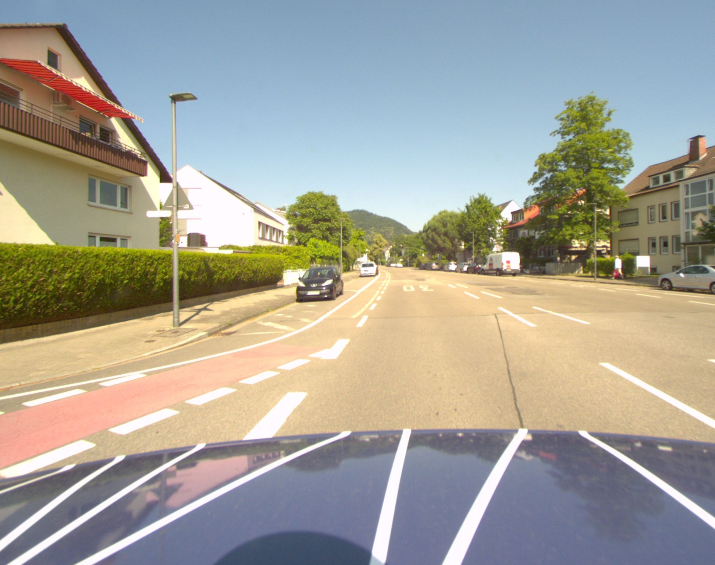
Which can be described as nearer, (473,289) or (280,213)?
(473,289)

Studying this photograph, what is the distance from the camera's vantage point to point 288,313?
12.6m

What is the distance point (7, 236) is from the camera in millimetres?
14921

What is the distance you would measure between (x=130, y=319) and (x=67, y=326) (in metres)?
1.82

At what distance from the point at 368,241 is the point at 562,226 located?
37.8 metres

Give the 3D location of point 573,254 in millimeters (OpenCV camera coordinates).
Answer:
(26904, -3300, 38793)

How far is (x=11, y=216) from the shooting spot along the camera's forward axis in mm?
14975

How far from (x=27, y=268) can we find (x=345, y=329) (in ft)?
20.9

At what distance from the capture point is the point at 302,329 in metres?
9.31

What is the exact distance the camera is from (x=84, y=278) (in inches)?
341

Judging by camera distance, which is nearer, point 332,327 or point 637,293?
point 332,327

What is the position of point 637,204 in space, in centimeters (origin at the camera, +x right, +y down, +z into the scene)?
(2608, -712, 2786)

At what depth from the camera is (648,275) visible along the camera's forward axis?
27.3 m

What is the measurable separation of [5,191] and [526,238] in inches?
1694

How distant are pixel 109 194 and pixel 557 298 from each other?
25.6 meters

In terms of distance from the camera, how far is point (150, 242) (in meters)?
22.1

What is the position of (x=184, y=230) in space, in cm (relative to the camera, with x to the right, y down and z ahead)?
(-1555, -499, 3441)

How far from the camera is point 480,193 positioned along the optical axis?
171 ft

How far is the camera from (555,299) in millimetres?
13147

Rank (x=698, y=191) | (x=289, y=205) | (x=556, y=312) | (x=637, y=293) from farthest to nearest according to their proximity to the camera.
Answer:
(x=289, y=205)
(x=698, y=191)
(x=637, y=293)
(x=556, y=312)

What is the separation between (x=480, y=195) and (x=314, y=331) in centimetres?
5064

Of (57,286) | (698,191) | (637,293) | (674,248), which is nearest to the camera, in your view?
(57,286)

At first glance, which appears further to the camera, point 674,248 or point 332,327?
point 674,248
